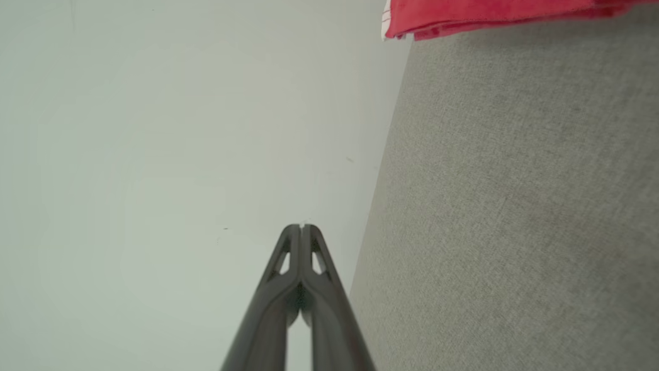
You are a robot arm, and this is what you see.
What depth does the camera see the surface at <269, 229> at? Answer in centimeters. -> The depth is 39.1 centimeters.
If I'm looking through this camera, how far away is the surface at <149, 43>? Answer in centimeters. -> Close to 29.9 centimeters.
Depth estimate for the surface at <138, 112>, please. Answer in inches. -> It's roughly 12.0 inches from the lens.
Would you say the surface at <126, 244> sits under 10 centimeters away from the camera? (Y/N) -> N
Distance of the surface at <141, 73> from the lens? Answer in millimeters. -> Roughly 298 millimeters from the viewpoint.
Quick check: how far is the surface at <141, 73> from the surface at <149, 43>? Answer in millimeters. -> roughly 31 millimeters
